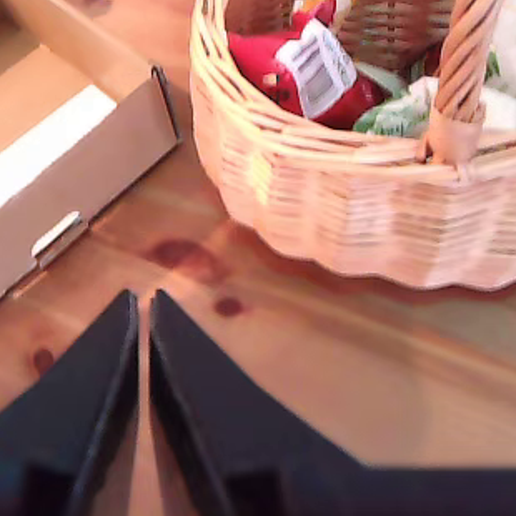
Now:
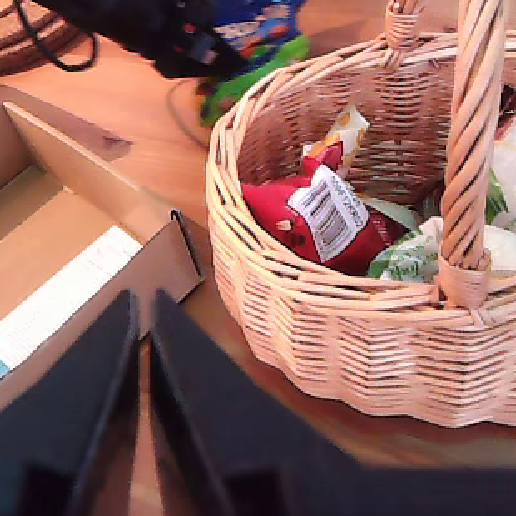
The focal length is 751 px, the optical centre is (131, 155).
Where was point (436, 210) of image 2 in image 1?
[427, 70]
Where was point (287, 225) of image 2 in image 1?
[273, 79]
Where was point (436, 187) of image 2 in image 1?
[426, 53]
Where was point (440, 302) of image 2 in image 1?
[426, 157]
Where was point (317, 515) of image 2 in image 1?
on the gripper
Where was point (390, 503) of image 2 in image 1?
on the gripper
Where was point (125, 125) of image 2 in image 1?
out of view
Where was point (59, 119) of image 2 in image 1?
out of view
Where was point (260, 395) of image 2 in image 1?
on the gripper
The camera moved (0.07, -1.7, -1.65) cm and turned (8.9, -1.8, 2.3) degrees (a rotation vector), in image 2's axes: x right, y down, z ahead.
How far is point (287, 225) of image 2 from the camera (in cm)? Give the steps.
In image 1: (273, 79)
Lens distortion: small
Corrected for the turn = (273, 79) rotated by (-8.9, 1.8, -2.3) degrees = (296, 190)
Disparity in y = 190 - 225 = -35 px
Pixels from centre = 190 - 155 = 35 px
Depth = (focal length * move down - pixels from centre * move ahead) / disparity = (751 * (-1.7) - 35 * (-1.65)) / (-35) = (-1276.7 - (-57.75)) / (-35) = -1218.95 / (-35) = 34.8 cm
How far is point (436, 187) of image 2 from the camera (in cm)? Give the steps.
In image 1: (426, 53)
Lens distortion: small
Corrected for the turn = (426, 53) rotated by (-8.9, 1.8, -2.3) degrees = (448, 157)
Disparity in y = 157 - 187 = -30 px
Pixels from centre = 157 - 155 = 2 px
Depth = (focal length * move down - pixels from centre * move ahead) / disparity = (751 * (-1.7) - 2 * (-1.65)) / (-30) = (-1276.7 - (-3.3)) / (-30) = -1273.4 / (-30) = 42.4 cm
